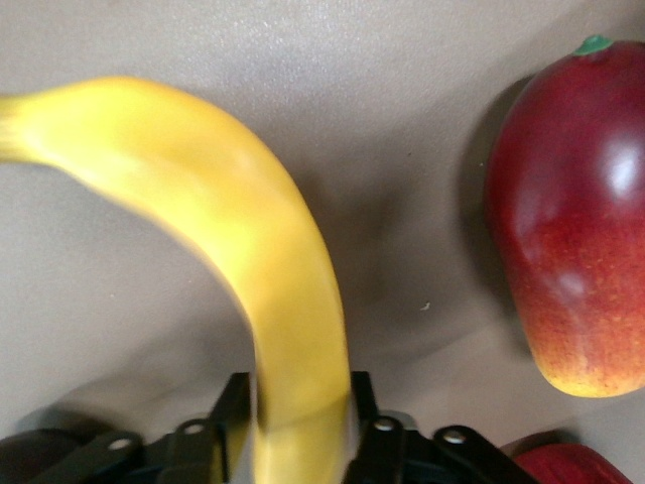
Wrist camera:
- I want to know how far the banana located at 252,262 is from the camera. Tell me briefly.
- Close to 13 cm.
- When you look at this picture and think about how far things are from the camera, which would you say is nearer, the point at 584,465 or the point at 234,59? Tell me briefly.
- The point at 234,59, I think.
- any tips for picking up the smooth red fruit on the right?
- Open wide, grip around its middle, since it's rounded and glossy.
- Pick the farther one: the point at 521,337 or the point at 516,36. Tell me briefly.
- The point at 521,337.
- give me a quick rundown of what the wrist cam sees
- A yellow banana is between the black gripper jaws, over a plain grey-beige surface. A shiny dark red fruit that fades to yellow at one end, possibly a fake mango, is on the right. Part of another red object shows at the bottom right edge.
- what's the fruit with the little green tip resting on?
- It's resting on a plain grey-beige surface.
